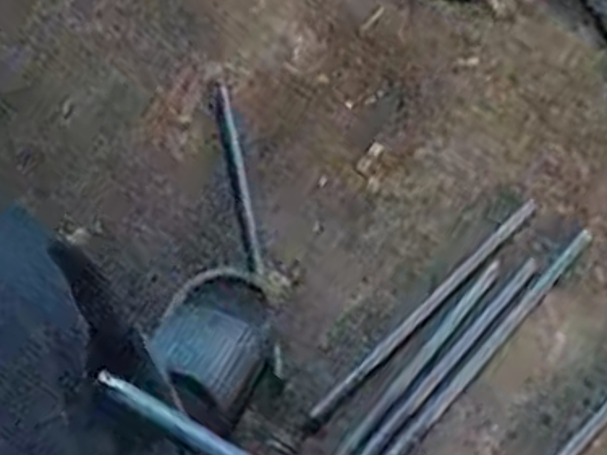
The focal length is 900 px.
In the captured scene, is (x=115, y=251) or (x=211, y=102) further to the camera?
(x=211, y=102)

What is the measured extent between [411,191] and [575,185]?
7.02 inches

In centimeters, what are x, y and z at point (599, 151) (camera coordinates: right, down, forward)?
(32.6, -8.3, 101.7)

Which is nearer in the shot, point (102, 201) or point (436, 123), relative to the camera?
point (102, 201)

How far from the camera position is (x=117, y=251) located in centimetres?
89.1

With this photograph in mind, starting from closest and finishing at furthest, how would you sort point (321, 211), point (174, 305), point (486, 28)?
point (174, 305) → point (321, 211) → point (486, 28)

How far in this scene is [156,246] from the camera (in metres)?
0.906

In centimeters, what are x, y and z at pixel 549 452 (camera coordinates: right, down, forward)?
(23.6, 21.7, 87.5)

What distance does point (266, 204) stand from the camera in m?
0.952

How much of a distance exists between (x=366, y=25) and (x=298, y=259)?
1.022ft

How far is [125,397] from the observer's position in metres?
0.459

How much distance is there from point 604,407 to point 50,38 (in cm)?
70.6

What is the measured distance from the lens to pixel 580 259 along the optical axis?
0.962 metres

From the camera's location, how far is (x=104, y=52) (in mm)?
998

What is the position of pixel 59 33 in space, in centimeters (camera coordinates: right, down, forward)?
(-27.6, -21.9, 100.5)

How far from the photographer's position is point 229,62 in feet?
3.359

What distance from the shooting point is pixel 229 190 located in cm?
95.5

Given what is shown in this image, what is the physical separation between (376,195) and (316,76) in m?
0.161

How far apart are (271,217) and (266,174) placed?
55mm

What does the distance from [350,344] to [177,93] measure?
339 mm

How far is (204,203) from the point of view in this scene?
37.14 inches

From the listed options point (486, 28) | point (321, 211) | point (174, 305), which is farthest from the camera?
point (486, 28)

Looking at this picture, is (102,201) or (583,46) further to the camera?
(583,46)
